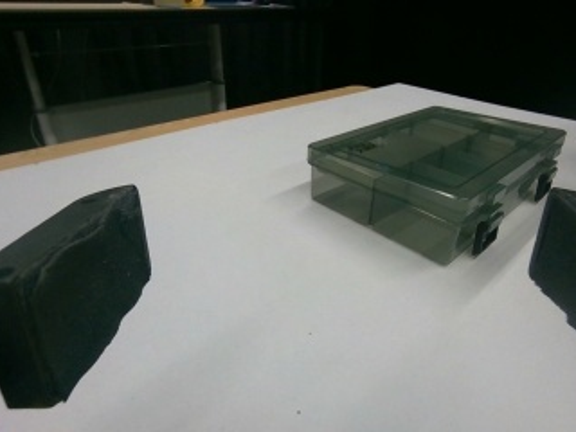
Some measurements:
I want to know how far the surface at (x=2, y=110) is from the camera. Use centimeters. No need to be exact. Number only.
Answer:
143
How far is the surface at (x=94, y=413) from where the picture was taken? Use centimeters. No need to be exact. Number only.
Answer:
16
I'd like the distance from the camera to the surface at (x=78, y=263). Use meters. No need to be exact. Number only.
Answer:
0.07
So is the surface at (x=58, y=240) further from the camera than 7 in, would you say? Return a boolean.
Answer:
false
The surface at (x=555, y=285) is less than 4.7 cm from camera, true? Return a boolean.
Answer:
false
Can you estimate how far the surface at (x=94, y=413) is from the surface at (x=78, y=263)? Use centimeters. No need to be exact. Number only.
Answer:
13
